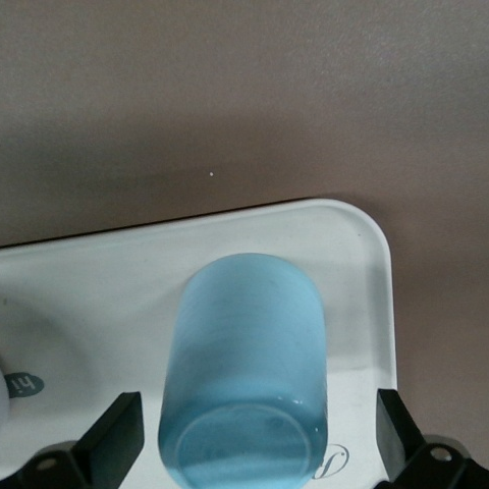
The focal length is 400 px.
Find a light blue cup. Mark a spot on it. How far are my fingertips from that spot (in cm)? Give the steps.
Where the fingertips would meet: pixel (261, 398), depth ≈ 16.4 cm
Light blue cup: pixel (243, 425), depth ≈ 12.2 cm
Forward = object depth − fingertip depth = 12.2 − 16.4 = -4.2 cm
Right of the fingertips ≈ -0.3 cm
Down from the fingertips ≈ -0.7 cm
Straight-line distance = √(forward² + right² + down²) = √((-4.2)² + (-0.3)² + (-0.7)²) = 4.3 cm
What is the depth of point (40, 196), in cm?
17.9
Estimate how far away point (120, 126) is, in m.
0.171
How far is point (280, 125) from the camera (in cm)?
17.6
